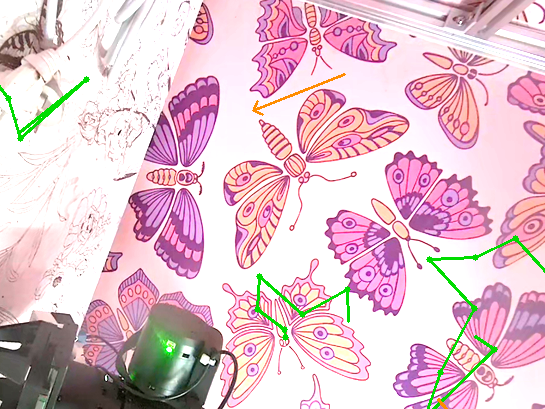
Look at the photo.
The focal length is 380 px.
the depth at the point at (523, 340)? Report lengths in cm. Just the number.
69
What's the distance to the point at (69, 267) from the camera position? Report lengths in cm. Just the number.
45
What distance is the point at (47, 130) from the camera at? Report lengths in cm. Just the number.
31
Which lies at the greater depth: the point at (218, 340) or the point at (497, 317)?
point at (497, 317)
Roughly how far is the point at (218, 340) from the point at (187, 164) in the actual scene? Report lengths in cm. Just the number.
42
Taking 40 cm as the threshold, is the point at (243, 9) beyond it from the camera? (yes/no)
Yes
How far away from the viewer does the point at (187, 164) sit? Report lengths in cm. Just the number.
67
